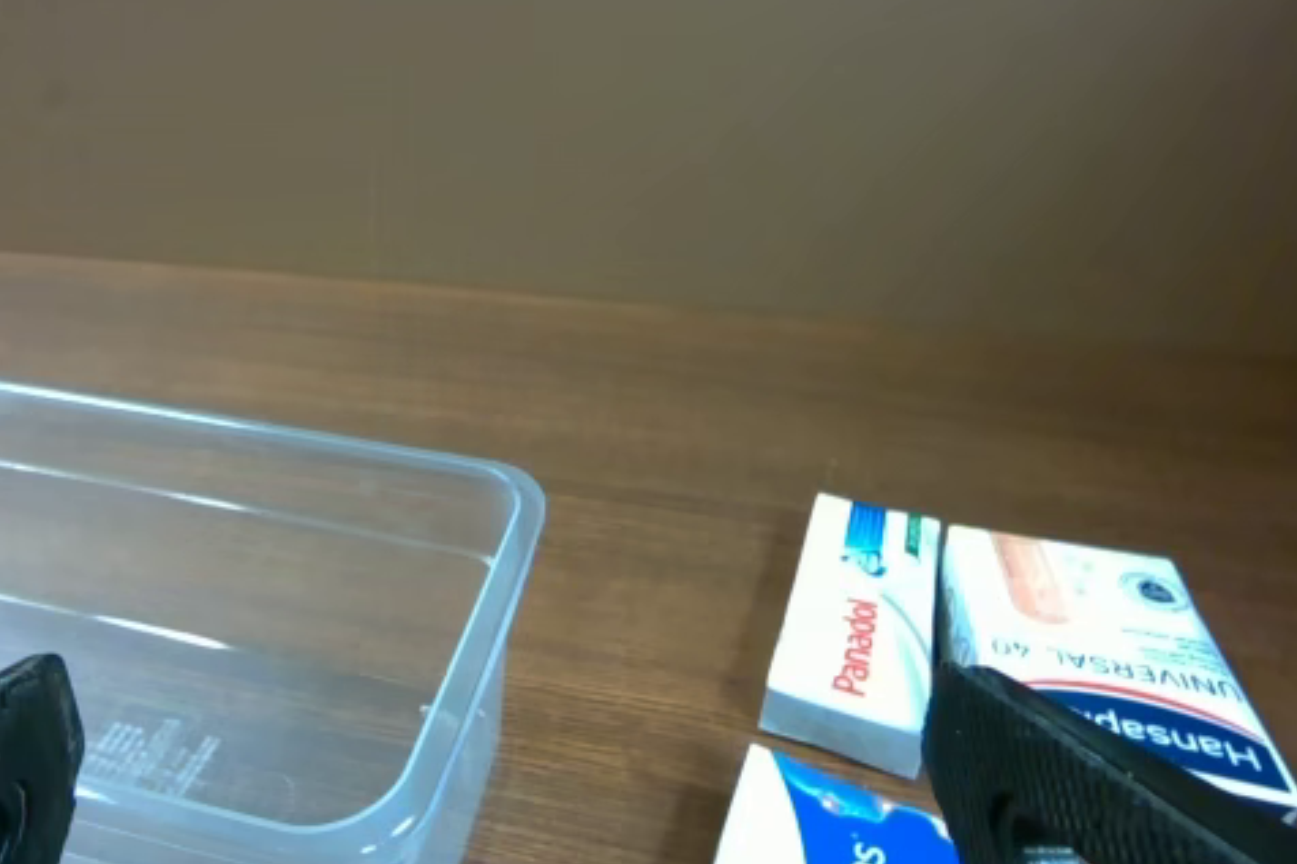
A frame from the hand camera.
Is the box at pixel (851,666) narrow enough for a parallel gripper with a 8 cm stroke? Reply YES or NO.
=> YES
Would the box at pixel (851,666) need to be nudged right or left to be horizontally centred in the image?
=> left
